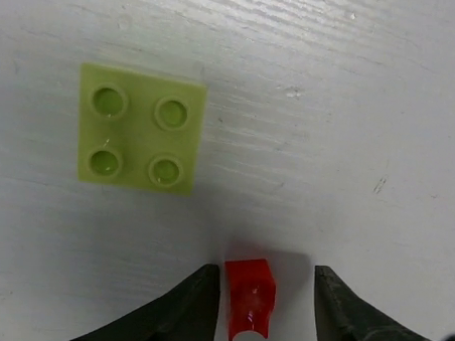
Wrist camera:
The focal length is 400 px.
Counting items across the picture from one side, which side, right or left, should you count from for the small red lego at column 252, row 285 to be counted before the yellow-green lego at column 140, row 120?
Right
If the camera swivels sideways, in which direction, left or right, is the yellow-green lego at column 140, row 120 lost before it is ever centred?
Right
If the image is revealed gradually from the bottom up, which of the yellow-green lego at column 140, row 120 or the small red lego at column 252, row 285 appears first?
The small red lego
